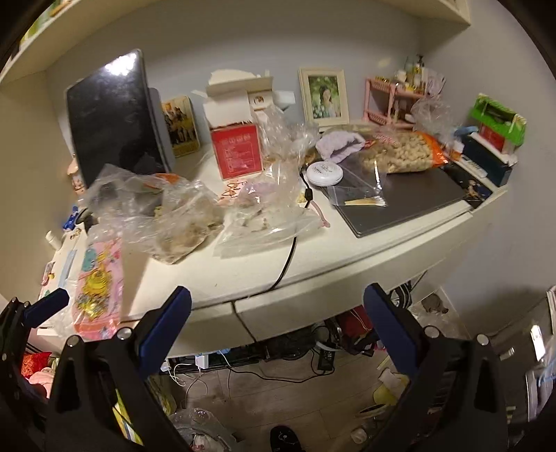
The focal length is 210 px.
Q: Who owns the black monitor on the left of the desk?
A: Can't tell from the photo
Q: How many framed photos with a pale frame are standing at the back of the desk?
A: Just one
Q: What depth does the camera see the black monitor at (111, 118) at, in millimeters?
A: 309 millimetres
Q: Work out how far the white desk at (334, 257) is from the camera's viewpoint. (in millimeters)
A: 315 millimetres
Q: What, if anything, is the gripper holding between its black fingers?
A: The gripper is not holding anything.
